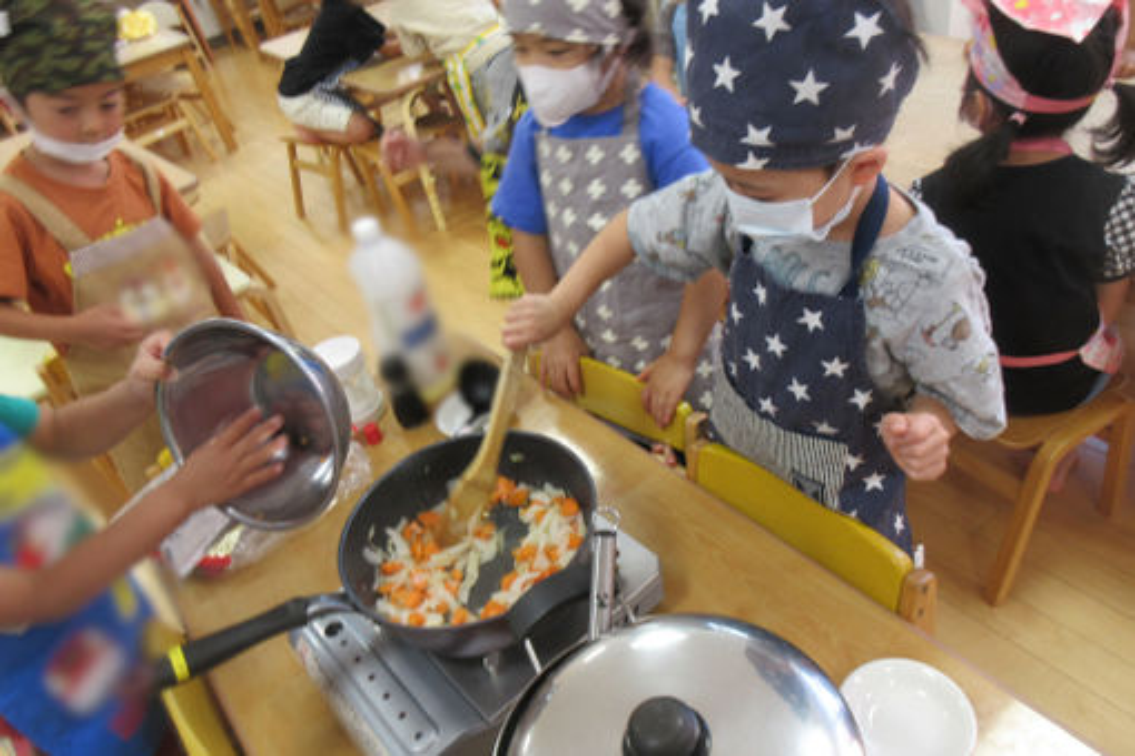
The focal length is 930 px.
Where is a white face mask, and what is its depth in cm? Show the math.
Position in the image: (786, 214)
Opposite edges: (733, 216), (851, 210)
Size in pixels = √((851 - 733)² + (216 - 210)²) = 118 px
Real size ≈ 10.9 cm
Depth = focal length · real size / size in pixels = 930 · 10.9 / 118 = 85.9 cm
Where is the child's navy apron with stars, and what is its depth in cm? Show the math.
Position in the image: (808, 390)
Opposite edges: (755, 243), (906, 550)
Size in pixels = √((906 - 755)² + (550 - 243)²) = 342 px
Real size ≈ 37.2 cm
Depth = focal length · real size / size in pixels = 930 · 37.2 / 342 = 101.2 cm
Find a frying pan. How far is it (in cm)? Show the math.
Position in the image: (408, 503)
Opposite edges: (154, 677), (590, 485)
Size in pixels = √((590 - 154)² + (677 - 485)²) = 476 px
Real size ≈ 46.4 cm
Depth = focal length · real size / size in pixels = 930 · 46.4 / 476 = 90.7 cm
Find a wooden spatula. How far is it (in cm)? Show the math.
Position in the image: (484, 459)
Opposite edges: (446, 545), (521, 352)
Size in pixels = √((521 - 446)² + (545 - 352)²) = 207 px
Real size ≈ 19.5 cm
Depth = focal length · real size / size in pixels = 930 · 19.5 / 207 = 87.6 cm
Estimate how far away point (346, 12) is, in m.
0.57
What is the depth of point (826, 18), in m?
0.70
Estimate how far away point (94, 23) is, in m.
0.52
